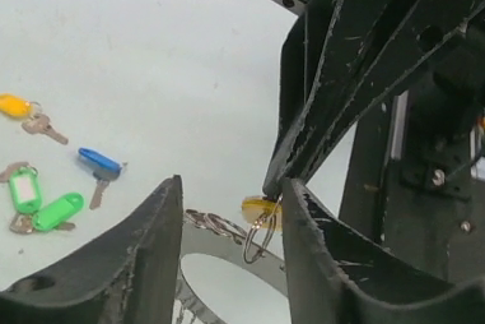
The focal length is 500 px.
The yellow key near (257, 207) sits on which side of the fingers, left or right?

For the yellow key near (257, 207), it's right.

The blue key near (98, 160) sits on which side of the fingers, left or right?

For the blue key near (98, 160), it's left.

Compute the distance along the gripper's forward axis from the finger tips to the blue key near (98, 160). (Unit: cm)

19.3 centimetres along the approach axis.

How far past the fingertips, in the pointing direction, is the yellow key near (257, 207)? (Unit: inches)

0.9 inches.

